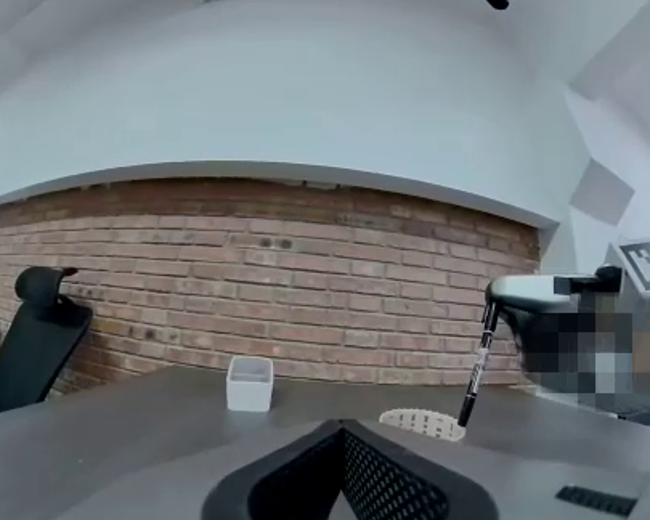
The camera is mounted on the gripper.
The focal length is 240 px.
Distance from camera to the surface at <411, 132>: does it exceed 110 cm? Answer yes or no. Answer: No
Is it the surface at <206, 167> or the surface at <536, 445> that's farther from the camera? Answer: The surface at <206, 167>
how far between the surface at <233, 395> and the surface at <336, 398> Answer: 27.6 cm
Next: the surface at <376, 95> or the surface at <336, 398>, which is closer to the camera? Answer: The surface at <336, 398>
